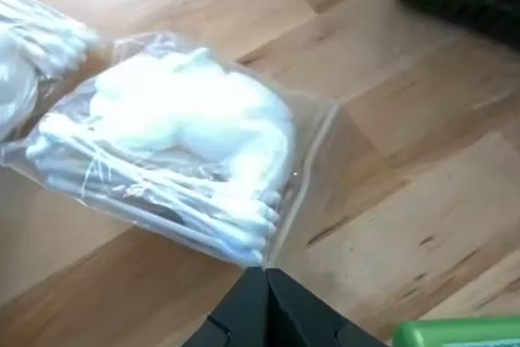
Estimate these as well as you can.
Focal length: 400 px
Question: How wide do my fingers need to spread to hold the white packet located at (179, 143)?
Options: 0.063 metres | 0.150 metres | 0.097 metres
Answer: 0.097 metres

